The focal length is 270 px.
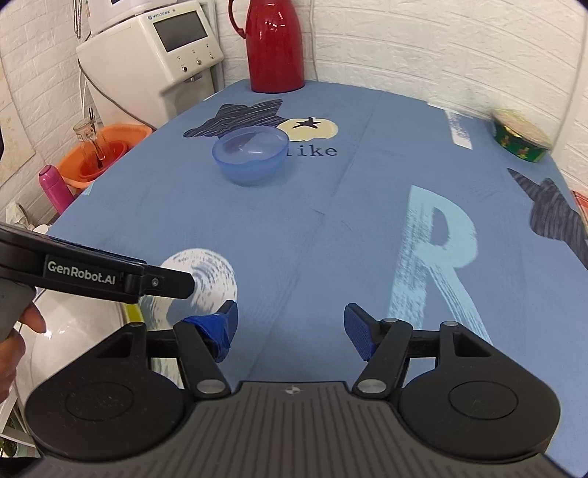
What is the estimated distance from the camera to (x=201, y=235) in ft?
0.985

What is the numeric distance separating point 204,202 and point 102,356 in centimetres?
29.2

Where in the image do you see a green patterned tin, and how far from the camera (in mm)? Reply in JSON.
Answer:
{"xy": [520, 142], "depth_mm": 372}

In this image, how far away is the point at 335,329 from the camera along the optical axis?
22.4 cm

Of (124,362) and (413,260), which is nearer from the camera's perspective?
(124,362)

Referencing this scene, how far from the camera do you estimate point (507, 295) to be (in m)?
0.224

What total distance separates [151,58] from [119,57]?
140 millimetres

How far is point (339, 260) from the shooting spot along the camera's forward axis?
0.884ft

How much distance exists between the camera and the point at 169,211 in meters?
0.332

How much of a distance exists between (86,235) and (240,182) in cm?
24.2

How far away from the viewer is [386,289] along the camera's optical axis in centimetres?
24.5

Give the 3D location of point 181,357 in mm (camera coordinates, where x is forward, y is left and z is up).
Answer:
(68, 31, -33)

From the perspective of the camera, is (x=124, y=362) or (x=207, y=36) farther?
(x=207, y=36)

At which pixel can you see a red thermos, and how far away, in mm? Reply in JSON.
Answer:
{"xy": [276, 44], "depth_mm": 510}

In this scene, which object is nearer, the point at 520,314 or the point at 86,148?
the point at 520,314

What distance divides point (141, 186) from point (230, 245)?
208mm

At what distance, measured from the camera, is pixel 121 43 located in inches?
18.45

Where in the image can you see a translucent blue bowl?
[251,154]

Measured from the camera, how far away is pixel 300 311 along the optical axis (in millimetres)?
237

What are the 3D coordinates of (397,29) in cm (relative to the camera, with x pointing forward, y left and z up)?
(45.5, -23.5, 47.7)
